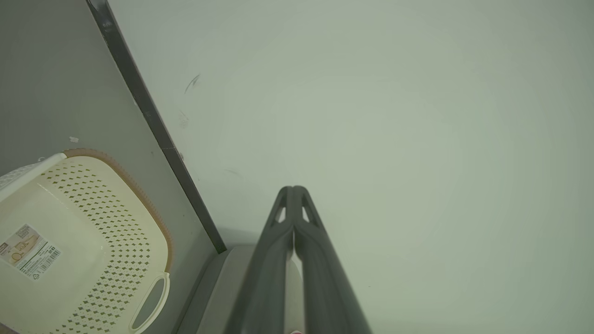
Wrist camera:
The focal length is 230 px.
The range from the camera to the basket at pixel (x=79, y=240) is 39 centimetres.
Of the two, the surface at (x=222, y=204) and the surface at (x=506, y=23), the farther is the surface at (x=222, y=204).
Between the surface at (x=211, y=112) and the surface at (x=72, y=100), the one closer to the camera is the surface at (x=72, y=100).
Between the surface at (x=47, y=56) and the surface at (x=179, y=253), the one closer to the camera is the surface at (x=47, y=56).
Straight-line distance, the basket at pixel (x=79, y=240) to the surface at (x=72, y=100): 25 centimetres.
